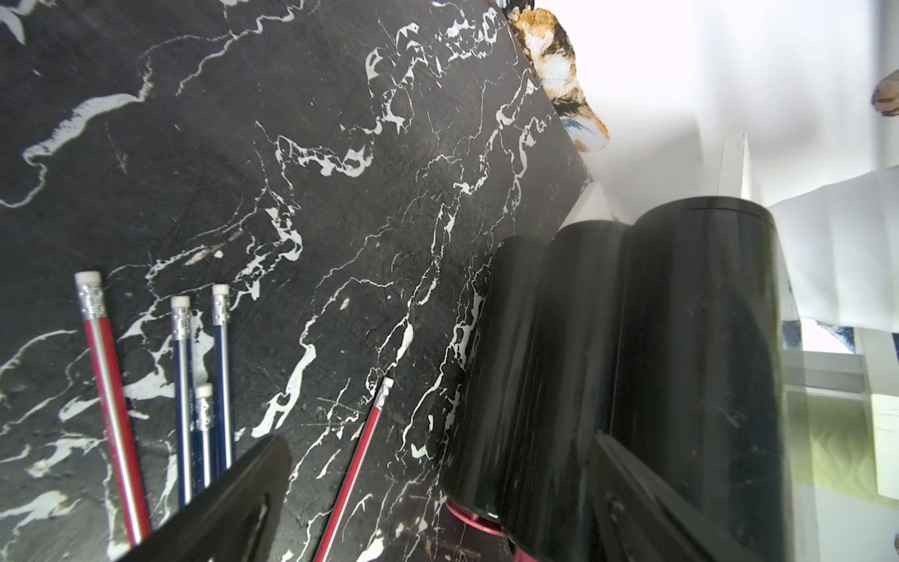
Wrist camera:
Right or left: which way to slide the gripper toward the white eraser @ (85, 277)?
left
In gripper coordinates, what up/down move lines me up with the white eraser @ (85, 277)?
up by 2.8 cm
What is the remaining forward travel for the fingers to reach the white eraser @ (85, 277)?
5.5 cm
